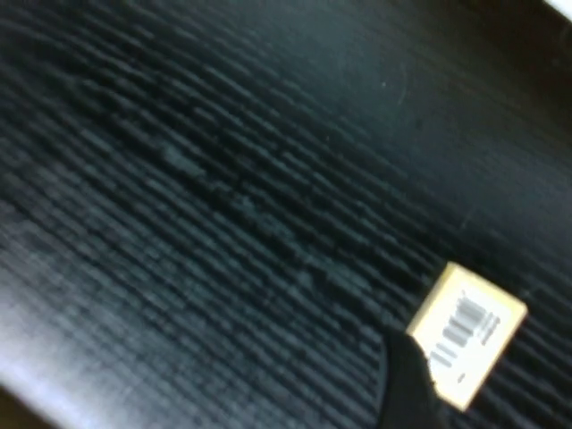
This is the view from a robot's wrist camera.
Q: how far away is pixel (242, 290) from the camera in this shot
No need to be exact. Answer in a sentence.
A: In this image, the depth of pixel (242, 290) is roughly 0.17 metres.
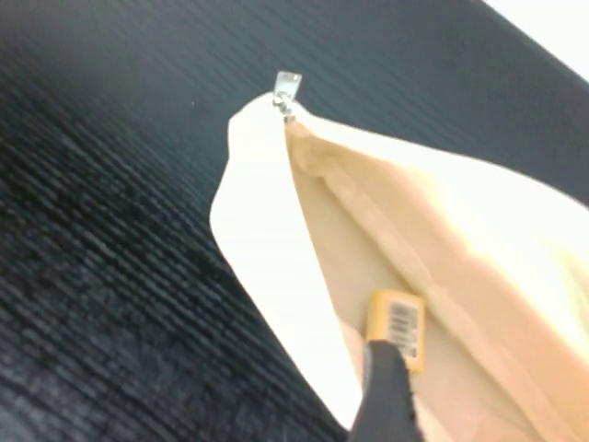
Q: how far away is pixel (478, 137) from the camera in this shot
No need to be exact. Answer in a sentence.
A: In this image, the depth of pixel (478, 137) is roughly 0.28 metres.
